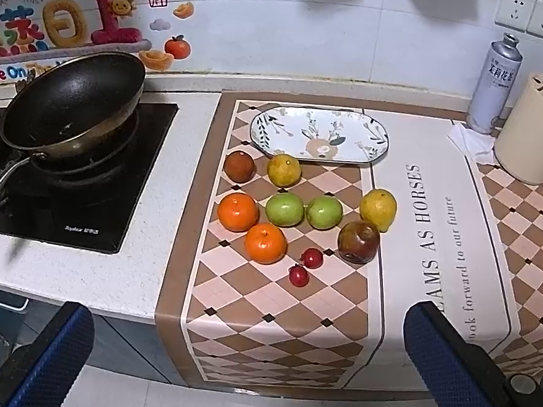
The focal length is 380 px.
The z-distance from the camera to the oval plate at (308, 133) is 76.6 cm.
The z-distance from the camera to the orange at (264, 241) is 56.0 cm.
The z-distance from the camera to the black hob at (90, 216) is 64.5 cm.
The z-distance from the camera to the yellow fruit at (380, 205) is 58.6 cm.
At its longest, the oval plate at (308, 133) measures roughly 28.3 cm.
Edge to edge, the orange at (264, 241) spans 6.4 cm.
